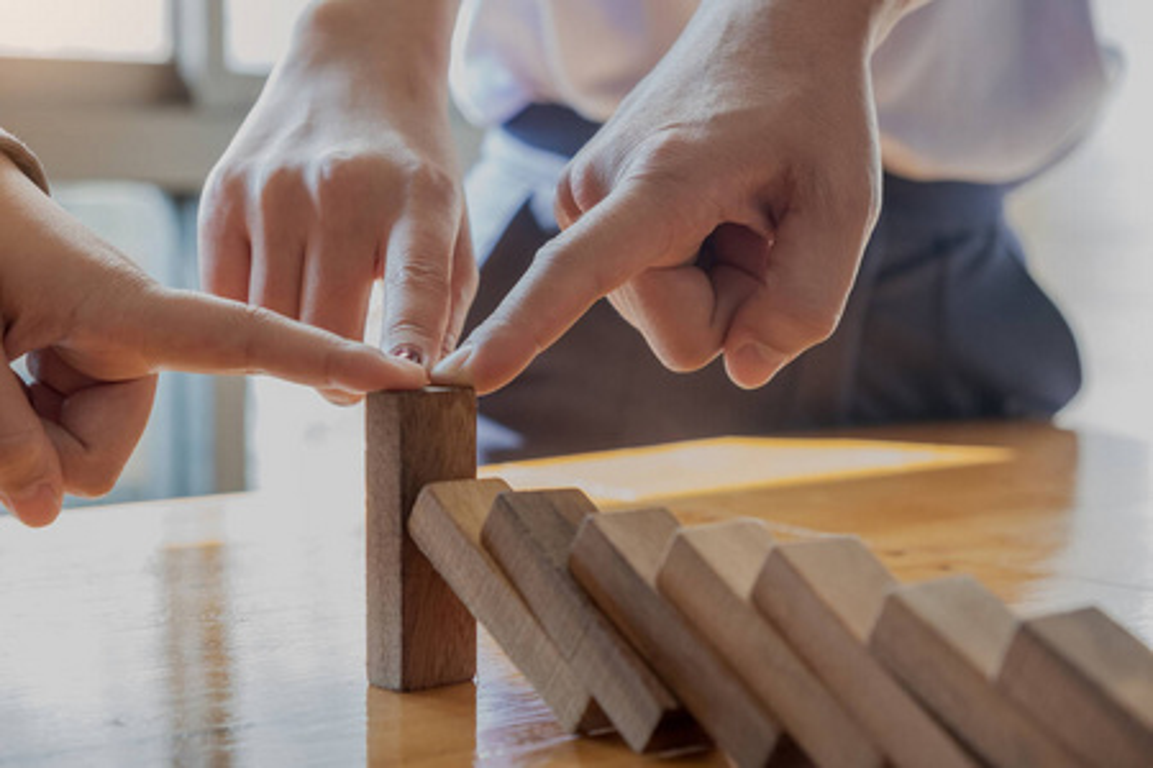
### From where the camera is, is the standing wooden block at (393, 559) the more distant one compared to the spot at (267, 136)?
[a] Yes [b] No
b

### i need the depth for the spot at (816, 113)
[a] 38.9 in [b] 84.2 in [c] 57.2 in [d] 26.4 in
d

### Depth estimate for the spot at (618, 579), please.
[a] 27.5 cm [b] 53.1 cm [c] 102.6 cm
b

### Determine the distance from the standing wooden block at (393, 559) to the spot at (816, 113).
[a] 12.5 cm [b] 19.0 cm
b

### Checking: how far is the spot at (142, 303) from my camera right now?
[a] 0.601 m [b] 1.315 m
a

